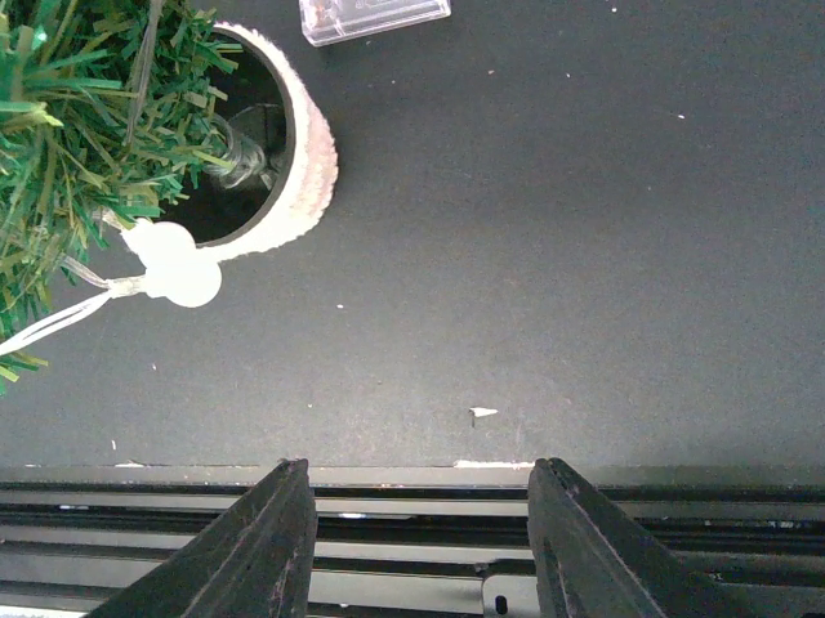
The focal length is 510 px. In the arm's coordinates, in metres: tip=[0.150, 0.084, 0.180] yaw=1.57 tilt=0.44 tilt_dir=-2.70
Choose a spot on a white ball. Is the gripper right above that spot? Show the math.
White ball: at (182, 273)
Going straight down, the gripper lands at: (485, 354)
Error right in the picture ≈ -0.067 m
Error up in the picture ≈ 0.041 m
Picture right, in the arm's axes = (cos(yaw), sin(yaw)) = (cos(1.57), sin(1.57)) = (0.001, 1.000)
Picture up, in the arm's axes = (-sin(yaw), cos(yaw)) = (-1.000, 0.001)
Move = error right · picture right + error up · picture up = -0.067 · (0.001, 1.000) + 0.041 · (-1.000, 0.001) = (-0.041, -0.067) m
Target = tip + move = (0.150, 0.084) + (-0.041, -0.067) = (0.109, 0.017) m
Distance to move = √((-0.041)² + (-0.067)²) = 0.079 m
Lined up (within 0.02 m)? 0.079 ≥ 0.02, so no
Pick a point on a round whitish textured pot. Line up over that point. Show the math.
Round whitish textured pot: at (312, 160)
Going straight down, the gripper lands at: (485, 354)
Error right in the picture ≈ -0.073 m
Error up in the picture ≈ 0.093 m
Picture right, in the arm's axes = (cos(yaw), sin(yaw)) = (cos(1.57), sin(1.57)) = (0.001, 1.000)
Picture up, in the arm's axes = (-sin(yaw), cos(yaw)) = (-1.000, 0.001)
Move = error right · picture right + error up · picture up = -0.073 · (0.001, 1.000) + 0.093 · (-1.000, 0.001) = (-0.093, -0.073) m
Target = tip + move = (0.150, 0.084) + (-0.093, -0.073) = (0.057, 0.011) m
Distance to move = √((-0.093)² + (-0.073)²) = 0.118 m
Already lined up (within 0.02 m)? 0.118 ≥ 0.02, so no
